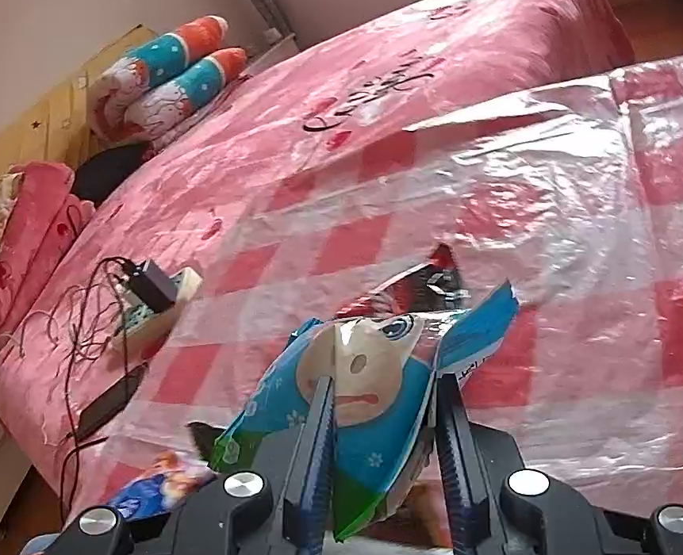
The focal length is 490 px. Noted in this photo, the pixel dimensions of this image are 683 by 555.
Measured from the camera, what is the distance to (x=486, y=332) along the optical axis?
12.2cm

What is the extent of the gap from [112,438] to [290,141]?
72.0 cm

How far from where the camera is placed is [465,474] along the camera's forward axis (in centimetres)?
8.0

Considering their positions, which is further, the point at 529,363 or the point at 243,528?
the point at 529,363

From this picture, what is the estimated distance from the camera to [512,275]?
0.24m

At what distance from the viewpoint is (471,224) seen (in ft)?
0.96

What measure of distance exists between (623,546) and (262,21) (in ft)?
10.73

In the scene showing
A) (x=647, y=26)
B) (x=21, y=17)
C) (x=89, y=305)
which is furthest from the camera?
(x=21, y=17)

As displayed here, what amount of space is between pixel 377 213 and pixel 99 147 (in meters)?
2.17

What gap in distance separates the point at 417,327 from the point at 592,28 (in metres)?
1.27

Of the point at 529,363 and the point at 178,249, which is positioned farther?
the point at 178,249

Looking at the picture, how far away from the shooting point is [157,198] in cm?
128.7

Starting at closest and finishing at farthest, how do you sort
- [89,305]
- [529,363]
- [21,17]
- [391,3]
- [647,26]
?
[529,363] → [89,305] → [647,26] → [21,17] → [391,3]

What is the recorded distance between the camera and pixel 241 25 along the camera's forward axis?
2769mm

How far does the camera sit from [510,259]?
0.25 metres

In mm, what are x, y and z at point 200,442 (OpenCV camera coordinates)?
(-76, 86, 242)

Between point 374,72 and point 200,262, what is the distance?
1.924ft

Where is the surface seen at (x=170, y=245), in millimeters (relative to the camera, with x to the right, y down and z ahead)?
(-344, -63, 937)

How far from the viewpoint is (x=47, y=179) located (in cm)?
152.5

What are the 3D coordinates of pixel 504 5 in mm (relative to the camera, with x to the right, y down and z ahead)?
(362, -631, 961)

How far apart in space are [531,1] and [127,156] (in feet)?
5.42

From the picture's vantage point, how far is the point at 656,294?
0.602 feet

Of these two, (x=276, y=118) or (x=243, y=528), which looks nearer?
(x=243, y=528)
